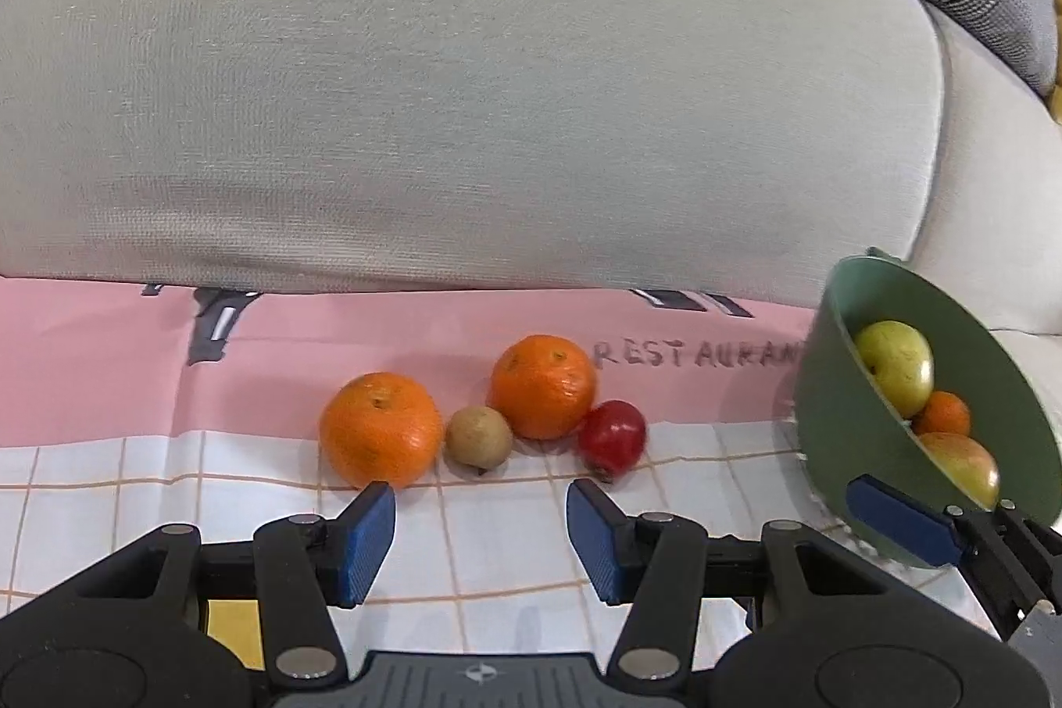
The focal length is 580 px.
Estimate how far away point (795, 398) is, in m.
0.28
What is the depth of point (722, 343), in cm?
32.8
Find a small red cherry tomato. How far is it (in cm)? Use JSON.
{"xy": [613, 430], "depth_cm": 24.3}
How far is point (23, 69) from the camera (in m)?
0.22
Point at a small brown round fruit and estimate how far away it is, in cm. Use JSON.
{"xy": [478, 434], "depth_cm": 23.2}
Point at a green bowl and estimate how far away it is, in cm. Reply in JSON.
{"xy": [852, 434], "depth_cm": 22.4}
